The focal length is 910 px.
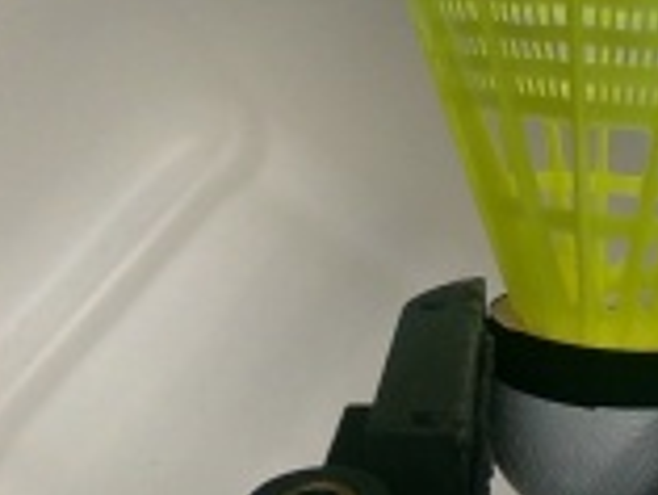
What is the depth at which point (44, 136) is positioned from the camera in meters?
0.32

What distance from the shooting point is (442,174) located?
0.27 m

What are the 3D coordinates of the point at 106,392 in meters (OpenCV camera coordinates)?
(-0.074, 0.050, 0.332)

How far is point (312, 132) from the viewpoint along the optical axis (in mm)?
317

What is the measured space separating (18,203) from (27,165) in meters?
0.01

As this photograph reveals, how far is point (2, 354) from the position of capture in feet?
1.11

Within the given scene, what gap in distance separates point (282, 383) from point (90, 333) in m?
0.07

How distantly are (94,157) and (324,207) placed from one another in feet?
0.26

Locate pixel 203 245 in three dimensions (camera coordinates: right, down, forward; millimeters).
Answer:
(-43, 0, 345)

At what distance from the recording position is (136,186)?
34.9cm

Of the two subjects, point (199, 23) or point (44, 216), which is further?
point (44, 216)

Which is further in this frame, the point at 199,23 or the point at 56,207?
the point at 56,207

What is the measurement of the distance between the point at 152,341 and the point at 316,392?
0.06 meters

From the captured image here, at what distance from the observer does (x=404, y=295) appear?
1.043 feet

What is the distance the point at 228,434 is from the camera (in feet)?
1.04

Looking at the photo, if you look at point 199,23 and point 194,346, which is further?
point 194,346

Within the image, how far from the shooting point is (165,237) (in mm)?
349
